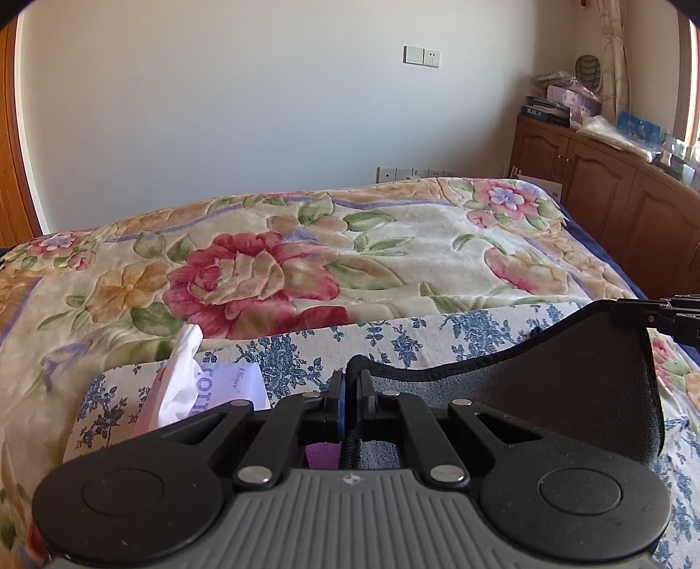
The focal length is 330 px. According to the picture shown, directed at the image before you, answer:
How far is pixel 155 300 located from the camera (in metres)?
0.419

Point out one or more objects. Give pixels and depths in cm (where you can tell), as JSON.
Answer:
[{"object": "towel", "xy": [569, 394]}, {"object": "floral bed blanket", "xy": [263, 280], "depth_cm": 46.4}, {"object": "tissue pack", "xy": [193, 394], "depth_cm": 19.5}, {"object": "blue-flowered white cloth", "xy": [416, 337], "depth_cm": 34.6}]

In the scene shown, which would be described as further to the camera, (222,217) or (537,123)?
(537,123)

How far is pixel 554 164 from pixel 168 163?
1.767m

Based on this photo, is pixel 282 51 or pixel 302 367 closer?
pixel 302 367

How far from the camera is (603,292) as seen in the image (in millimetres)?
471

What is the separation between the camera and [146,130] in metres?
1.048

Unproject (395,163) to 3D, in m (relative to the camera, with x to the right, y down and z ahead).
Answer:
(0.202, -0.663, 1.439)

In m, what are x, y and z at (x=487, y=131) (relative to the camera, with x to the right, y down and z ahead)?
(0.688, -0.880, 1.405)

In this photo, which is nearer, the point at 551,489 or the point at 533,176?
the point at 551,489

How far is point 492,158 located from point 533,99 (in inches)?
16.95

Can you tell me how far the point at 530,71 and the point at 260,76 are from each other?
135.5 centimetres

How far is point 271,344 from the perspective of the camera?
33.0 centimetres

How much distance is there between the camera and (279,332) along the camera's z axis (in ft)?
1.252

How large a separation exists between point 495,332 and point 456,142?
4.576ft

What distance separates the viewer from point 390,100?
1.238 meters

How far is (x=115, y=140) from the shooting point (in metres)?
1.017

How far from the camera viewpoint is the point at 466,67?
1.177 meters
